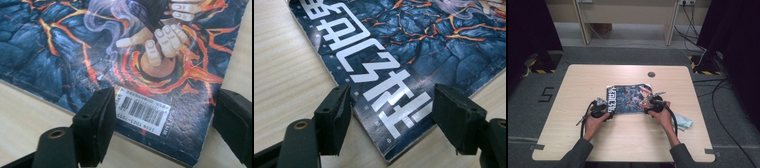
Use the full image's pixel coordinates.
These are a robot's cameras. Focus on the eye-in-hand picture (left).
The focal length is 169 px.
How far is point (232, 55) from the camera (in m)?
0.125
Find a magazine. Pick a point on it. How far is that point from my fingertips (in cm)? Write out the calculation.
Where the fingertips would meet: at (162, 98), depth ≈ 11.2 cm
Magazine: at (102, 42), depth ≈ 11.3 cm
Ahead = object depth - fingertip depth = 11.3 - 11.2 = 0.1 cm
Right of the fingertips ≈ -4.1 cm
Down from the fingertips ≈ -3.8 cm
Straight-line distance = sqrt(ahead^2 + right^2 + down^2) = sqrt(0.1^2 + (-4.1)^2 + (-3.8)^2) = 5.6 cm
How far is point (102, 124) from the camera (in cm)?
7.1
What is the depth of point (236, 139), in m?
0.073
